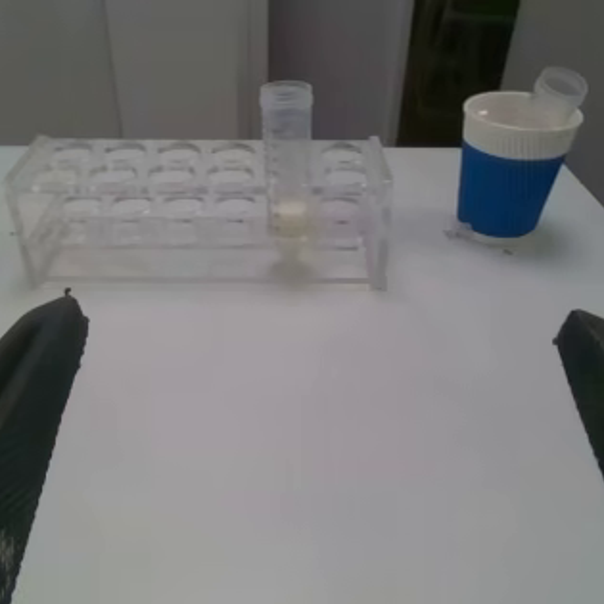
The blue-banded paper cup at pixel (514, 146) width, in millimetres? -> 64 millimetres
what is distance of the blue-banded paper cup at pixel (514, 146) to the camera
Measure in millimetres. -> 405 millimetres
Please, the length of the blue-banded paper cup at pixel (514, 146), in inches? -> 4.1 inches
